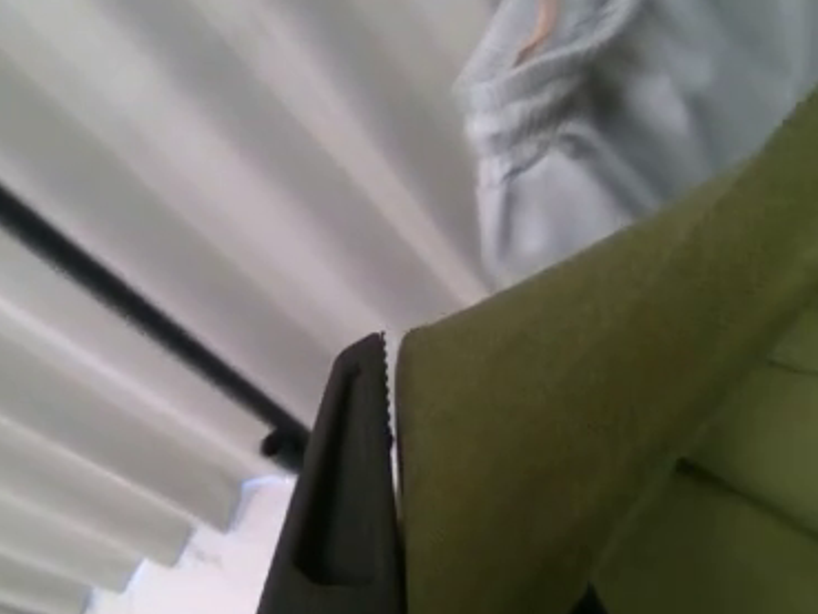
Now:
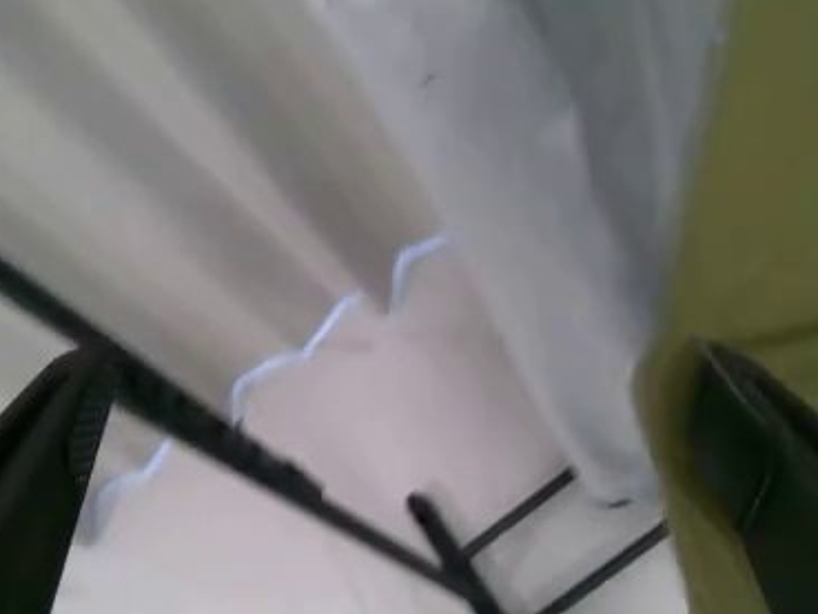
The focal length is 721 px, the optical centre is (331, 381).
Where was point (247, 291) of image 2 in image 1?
[399, 314]
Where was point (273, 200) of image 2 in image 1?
[434, 234]
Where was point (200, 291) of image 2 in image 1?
[355, 311]
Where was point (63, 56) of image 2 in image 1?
[259, 102]
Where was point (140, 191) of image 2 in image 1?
[313, 220]
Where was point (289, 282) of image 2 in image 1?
[440, 309]
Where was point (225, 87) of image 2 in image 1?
[401, 132]
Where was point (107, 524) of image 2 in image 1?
[245, 503]
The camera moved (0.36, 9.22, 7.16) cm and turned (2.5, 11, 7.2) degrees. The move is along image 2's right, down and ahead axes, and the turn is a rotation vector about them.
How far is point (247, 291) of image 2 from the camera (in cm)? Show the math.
Same point in image 1: (399, 314)
Lens distortion: small
Corrected for the turn = (399, 314) rotated by (-2.5, -11, -7.2) degrees = (254, 346)
Shift in y = 346 - 291 = 55 px
Pixels from centre = 346 - 381 = -35 px
Depth = (focal length * move down - pixels from centre * move ahead) / shift = (721 * 9.22 - (-35) * 7.16) / 55 = (6647.62 - (-250.6)) / 55 = 6898.22 / 55 = 125.4 cm
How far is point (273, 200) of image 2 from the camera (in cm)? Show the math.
Same point in image 1: (434, 234)
Lens distortion: small
Corrected for the turn = (434, 234) rotated by (-2.5, -11, -7.2) degrees = (278, 264)
Shift in y = 264 - 200 = 64 px
Pixels from centre = 264 - 381 = -117 px
Depth = (focal length * move down - pixels from centre * move ahead) / shift = (721 * 9.22 - (-117) * 7.16) / 64 = (6647.62 - (-837.72)) / 64 = 7485.34 / 64 = 117.0 cm
